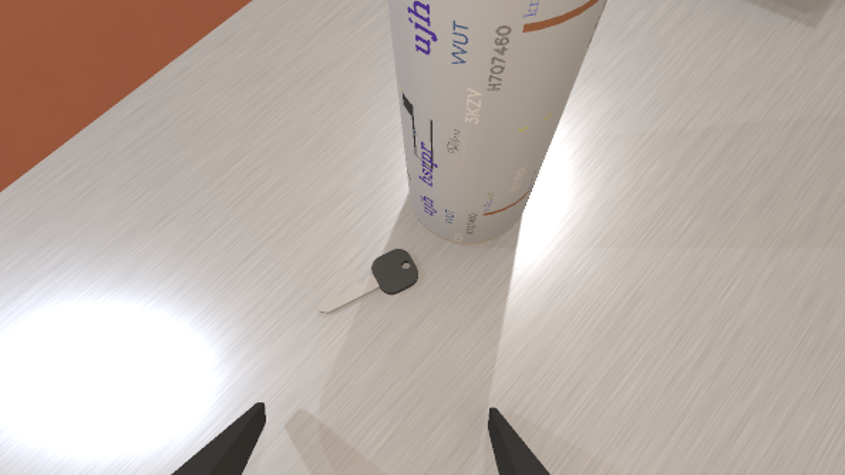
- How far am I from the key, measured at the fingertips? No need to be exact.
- 2 inches
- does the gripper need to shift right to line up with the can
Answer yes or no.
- yes
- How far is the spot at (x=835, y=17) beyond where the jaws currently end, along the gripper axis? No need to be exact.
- 4 inches
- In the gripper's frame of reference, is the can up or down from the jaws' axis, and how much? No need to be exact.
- up 4 inches
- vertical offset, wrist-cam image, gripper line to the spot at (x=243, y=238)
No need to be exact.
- up 2 inches
